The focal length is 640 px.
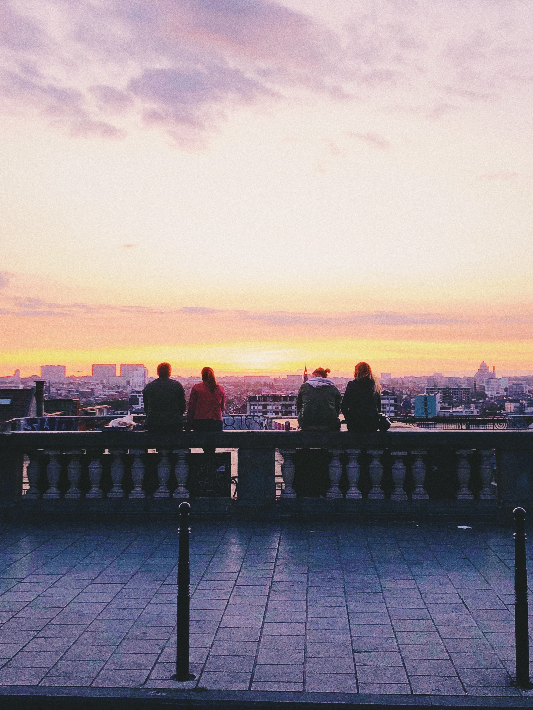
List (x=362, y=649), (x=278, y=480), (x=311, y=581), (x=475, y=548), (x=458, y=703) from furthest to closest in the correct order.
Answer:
1. (x=278, y=480)
2. (x=475, y=548)
3. (x=311, y=581)
4. (x=362, y=649)
5. (x=458, y=703)

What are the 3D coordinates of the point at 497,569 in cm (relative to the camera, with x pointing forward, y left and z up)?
(674, -245, -228)

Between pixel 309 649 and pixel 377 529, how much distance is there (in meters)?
3.88

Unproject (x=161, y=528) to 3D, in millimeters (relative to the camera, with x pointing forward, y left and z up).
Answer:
(8664, 1428, -2369)

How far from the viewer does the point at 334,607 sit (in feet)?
18.7

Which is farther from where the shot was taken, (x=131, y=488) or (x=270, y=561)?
(x=131, y=488)

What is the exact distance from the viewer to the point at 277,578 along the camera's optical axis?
6543mm

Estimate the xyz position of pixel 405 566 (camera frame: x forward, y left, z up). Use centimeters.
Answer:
(689, -151, -229)

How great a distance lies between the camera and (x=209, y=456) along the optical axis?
30.3ft

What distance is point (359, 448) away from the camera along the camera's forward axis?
9086 millimetres

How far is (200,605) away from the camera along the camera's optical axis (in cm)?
576

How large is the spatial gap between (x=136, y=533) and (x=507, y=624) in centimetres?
487

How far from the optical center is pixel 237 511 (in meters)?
9.06

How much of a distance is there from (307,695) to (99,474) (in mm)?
5843

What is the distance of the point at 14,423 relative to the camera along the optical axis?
114 feet

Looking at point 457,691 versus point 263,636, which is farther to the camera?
point 263,636

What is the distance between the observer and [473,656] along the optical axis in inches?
183

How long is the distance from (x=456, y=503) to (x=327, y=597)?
3601 millimetres

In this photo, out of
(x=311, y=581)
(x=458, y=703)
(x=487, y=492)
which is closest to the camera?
(x=458, y=703)

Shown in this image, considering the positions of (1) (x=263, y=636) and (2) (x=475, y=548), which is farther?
(2) (x=475, y=548)

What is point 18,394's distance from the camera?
63.5 metres

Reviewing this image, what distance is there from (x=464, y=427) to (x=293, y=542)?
62.3m

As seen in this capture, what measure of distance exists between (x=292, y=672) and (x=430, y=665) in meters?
0.99
